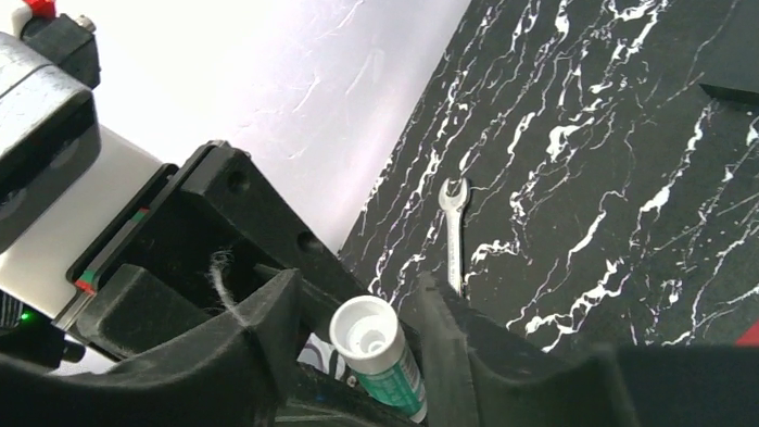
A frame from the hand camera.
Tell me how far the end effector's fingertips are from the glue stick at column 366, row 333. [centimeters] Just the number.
2
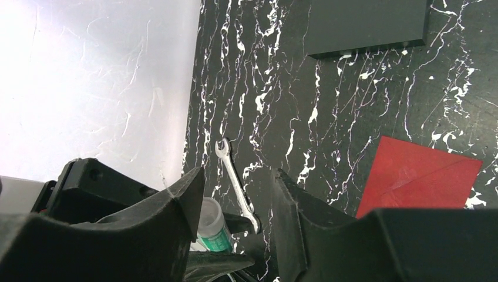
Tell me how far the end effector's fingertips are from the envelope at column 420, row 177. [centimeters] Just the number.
28
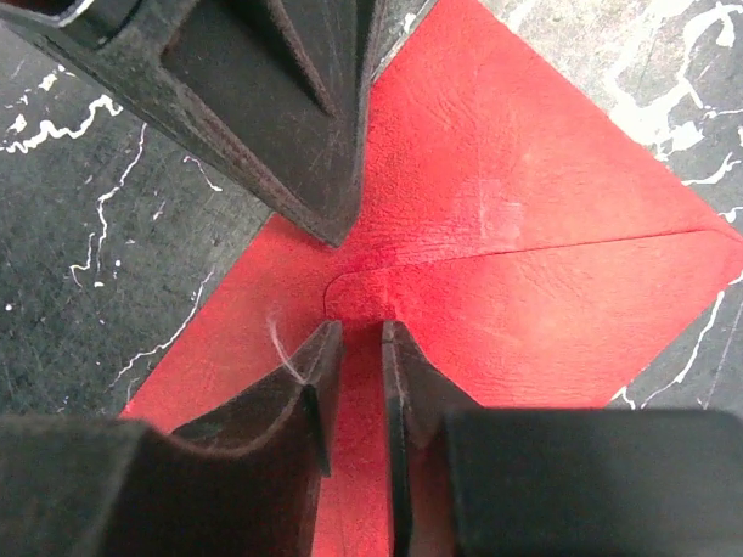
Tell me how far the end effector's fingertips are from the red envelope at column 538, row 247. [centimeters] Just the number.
6
